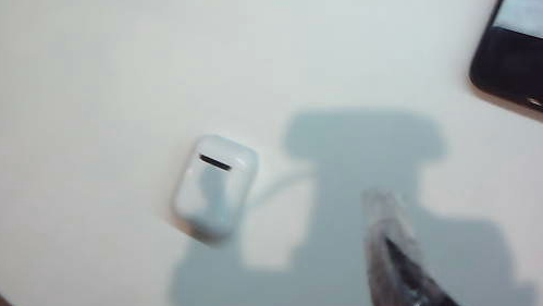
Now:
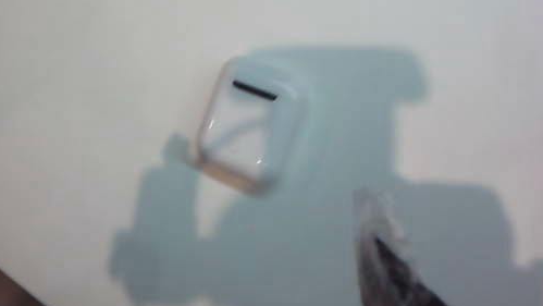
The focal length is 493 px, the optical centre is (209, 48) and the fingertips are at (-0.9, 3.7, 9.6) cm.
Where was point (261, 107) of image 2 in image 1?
[220, 175]
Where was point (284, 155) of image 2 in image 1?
[237, 213]
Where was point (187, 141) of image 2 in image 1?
[163, 201]
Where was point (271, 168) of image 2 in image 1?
[227, 223]
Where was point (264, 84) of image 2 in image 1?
[222, 157]
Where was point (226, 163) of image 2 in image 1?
[193, 219]
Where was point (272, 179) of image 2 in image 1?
[227, 231]
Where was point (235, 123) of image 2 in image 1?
[201, 187]
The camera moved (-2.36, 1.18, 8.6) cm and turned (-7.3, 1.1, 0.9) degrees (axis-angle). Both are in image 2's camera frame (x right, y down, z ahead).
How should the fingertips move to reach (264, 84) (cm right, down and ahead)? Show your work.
Match in image 1: (222, 157)
Lens distortion: small
Without the rotation = (222, 157) rotated by (7.3, -1.1, -0.9) degrees = (214, 92)
Disparity in x = 214 - 264 = -50 px
Pixels from centre = 214 - 209 = 5 px
Depth = (focal length * move right - pixels from centre * move ahead) / disparity = (493 * (-2.36) - 5 * 8.6) / (-50) = (-1163.48 - 43) / (-50) = -1206.48 / (-50) = 24.1 cm
Right of the camera = (x - centre x) * depth / focal length = (264 - 209) * 24.1 / 493 = 2.7 cm
Down from the camera = (y - centre y) * depth / focal length = (84 - 48) * 24.1 / 493 = 1.8 cm
From the fingertips = (right, down, depth) - fingertips = (2.7, 1.8, 24.1) - (-0.9, 3.7, 9.6) = (3.6, -1.9, 14.5) cm
Between the fingers? no
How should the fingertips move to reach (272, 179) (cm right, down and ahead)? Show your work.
Match in image 1: (227, 231)
Lens distortion: small
Without the rotation = (227, 231) rotated by (7.3, -1.1, -0.9) degrees = (219, 162)
Disparity in x = 219 - 272 = -53 px
Pixels from centre = 219 - 209 = 10 px
Depth = (focal length * move right - pixels from centre * move ahead) / disparity = (493 * (-2.36) - 10 * 8.6) / (-53) = (-1163.48 - 86) / (-53) = -1249.48 / (-53) = 23.6 cm
Right of the camera = (x - centre x) * depth / focal length = (272 - 209) * 23.6 / 493 = 3.0 cm
Down from the camera = (y - centre y) * depth / focal length = (179 - 48) * 23.6 / 493 = 6.3 cm
From the fingertips = (right, down, depth) - fingertips = (3.0, 6.3, 23.6) - (-0.9, 3.7, 9.6) = (3.9, 2.6, 14.0) cm
Between the fingers? no
